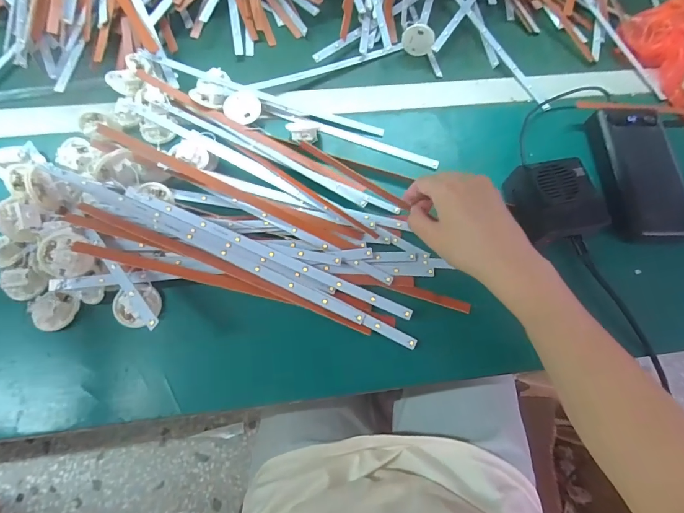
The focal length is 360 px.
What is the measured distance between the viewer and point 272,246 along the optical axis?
0.333 meters

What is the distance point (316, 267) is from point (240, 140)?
164 mm

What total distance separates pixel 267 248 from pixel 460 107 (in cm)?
27.9

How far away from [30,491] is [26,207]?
3.173 ft

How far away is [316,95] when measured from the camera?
16.68 inches

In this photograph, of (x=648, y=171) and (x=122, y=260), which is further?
(x=648, y=171)

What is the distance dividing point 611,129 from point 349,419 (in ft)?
1.475

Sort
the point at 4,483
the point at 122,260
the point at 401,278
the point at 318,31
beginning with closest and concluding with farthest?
the point at 122,260, the point at 401,278, the point at 318,31, the point at 4,483

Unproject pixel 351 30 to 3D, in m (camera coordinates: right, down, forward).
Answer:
(0.012, -0.281, 0.452)

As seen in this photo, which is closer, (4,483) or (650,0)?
(650,0)

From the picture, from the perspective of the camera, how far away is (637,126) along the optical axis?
1.301ft

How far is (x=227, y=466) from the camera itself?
917mm

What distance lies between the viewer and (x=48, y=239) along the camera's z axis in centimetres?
30.2

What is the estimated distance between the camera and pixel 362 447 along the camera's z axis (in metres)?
0.417

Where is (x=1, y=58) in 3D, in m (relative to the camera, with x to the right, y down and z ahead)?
(-0.375, -0.218, 0.402)

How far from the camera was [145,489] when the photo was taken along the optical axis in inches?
35.29

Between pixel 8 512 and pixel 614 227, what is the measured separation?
133.0 centimetres

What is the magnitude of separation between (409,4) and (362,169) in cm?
26.1

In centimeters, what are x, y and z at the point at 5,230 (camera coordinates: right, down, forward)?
(-27.5, -2.1, 29.8)

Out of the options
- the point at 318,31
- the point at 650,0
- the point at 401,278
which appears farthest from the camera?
the point at 650,0

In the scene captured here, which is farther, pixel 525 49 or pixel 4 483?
pixel 4 483

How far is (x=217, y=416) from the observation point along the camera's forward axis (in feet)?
3.224

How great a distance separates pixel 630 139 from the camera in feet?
1.285
